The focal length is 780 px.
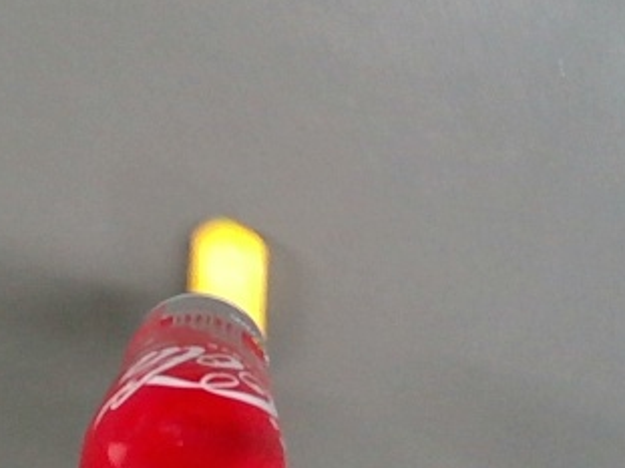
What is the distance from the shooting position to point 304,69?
0.439m

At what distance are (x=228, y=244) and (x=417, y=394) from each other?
0.153 m

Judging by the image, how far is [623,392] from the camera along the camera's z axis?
488 mm

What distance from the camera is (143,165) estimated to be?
1.448 feet

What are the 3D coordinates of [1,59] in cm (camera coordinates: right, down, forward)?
(-17.6, -9.9, 42.5)

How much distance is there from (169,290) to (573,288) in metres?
0.236

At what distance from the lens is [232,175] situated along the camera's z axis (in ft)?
1.464

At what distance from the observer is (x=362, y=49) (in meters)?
0.440

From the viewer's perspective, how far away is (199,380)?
16.7 centimetres

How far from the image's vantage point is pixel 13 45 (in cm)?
42.4

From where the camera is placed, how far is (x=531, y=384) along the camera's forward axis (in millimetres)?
482

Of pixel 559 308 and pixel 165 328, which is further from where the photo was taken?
pixel 559 308

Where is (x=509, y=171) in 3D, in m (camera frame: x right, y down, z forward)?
(0.109, -0.034, 0.458)

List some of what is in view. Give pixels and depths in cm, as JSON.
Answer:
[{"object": "bottle", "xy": [181, 428], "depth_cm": 15.0}]

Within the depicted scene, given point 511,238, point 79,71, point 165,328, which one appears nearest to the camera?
point 165,328

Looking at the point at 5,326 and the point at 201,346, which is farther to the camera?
the point at 5,326

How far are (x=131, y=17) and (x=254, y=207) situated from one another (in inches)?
4.99

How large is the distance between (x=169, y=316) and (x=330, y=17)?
0.893 feet
